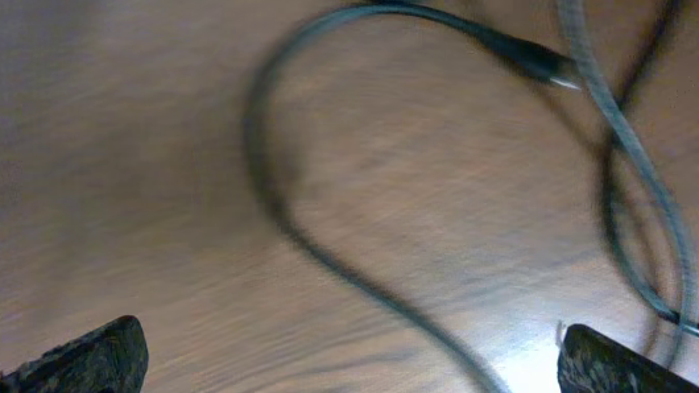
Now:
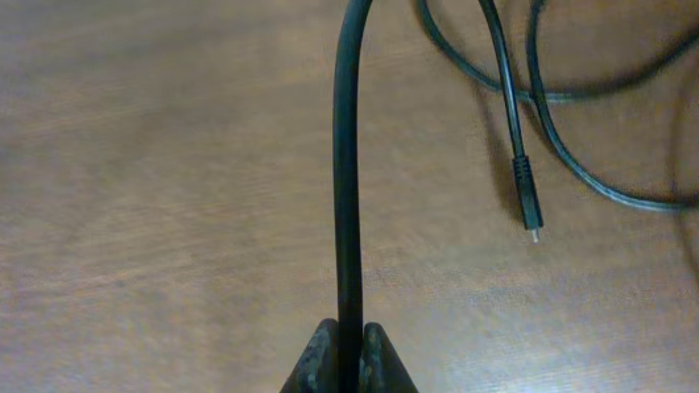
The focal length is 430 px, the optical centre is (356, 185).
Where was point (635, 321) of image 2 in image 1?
[436, 101]
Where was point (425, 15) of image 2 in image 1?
out of view
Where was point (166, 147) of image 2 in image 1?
out of view
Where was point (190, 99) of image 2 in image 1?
out of view
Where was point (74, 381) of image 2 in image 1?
out of view
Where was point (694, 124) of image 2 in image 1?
out of view
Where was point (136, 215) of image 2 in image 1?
out of view
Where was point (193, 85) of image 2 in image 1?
out of view
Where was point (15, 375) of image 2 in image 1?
out of view
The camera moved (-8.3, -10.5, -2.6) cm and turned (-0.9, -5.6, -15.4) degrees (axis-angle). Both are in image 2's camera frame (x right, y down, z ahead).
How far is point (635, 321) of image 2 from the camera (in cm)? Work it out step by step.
Match in image 1: (436, 101)
Lens distortion: small
Without the rotation = (436, 101) rotated by (0.9, 5.6, 15.4) degrees = (501, 122)
Parallax in y = 122 − 321 = -199 px
Pixels from centre = 122 − 185 = -63 px
Depth = (focal length × move down − pixels from centre × move ahead) ÷ parallax = (430 × (-10.5) − (-63) × (-2.6)) ÷ (-199) = (-4515 − 163.8) ÷ (-199) = -4678.8 ÷ (-199) = 23.5 cm
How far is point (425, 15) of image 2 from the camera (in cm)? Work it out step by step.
Match in image 1: out of view, so can't triangulate
Estimated depth ≈ 25.2 cm
